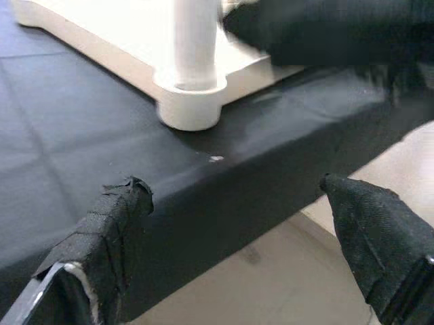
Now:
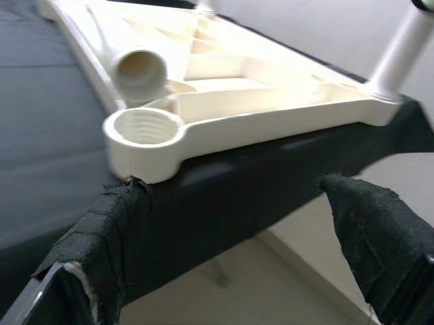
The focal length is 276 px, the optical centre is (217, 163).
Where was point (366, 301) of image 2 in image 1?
on the gripper
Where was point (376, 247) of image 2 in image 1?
on the gripper
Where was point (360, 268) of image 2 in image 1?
on the gripper
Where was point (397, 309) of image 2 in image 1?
on the gripper
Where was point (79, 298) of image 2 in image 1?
on the gripper
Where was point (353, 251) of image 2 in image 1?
on the gripper
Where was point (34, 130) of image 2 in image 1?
[55, 150]
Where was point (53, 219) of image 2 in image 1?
hidden
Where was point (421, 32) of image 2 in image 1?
out of view
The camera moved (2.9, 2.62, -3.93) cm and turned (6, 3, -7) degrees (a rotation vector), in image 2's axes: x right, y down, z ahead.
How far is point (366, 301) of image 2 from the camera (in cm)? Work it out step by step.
In image 1: it moves with the camera, so can't triangulate
Depth by eye ~ 7.5 cm
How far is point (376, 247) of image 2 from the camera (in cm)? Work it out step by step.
In image 1: it moves with the camera, so can't triangulate
Depth by eye ~ 7.2 cm
